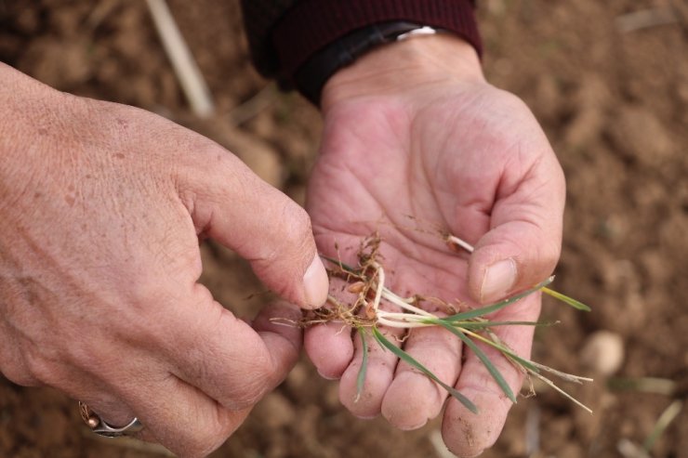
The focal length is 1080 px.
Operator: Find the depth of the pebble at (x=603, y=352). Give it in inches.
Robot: 22 inches
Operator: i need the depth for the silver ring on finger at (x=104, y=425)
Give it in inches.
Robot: 16 inches
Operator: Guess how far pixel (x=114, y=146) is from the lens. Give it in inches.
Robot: 15 inches
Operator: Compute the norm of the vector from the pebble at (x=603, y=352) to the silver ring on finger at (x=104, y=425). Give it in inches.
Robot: 11 inches
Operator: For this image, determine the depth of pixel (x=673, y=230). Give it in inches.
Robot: 24 inches
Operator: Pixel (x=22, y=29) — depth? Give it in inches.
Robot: 24 inches
